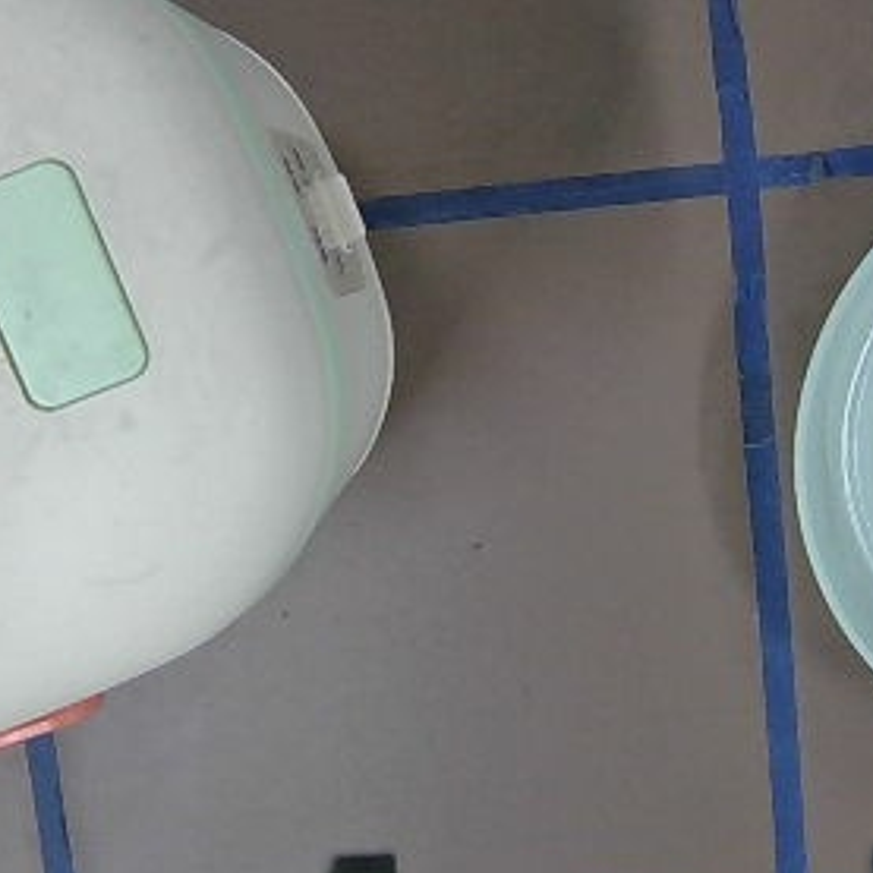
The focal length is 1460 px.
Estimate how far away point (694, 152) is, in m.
0.455
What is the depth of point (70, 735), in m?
0.491
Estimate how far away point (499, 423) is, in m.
0.470
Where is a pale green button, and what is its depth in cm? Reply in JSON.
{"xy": [29, 234], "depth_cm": 28.0}
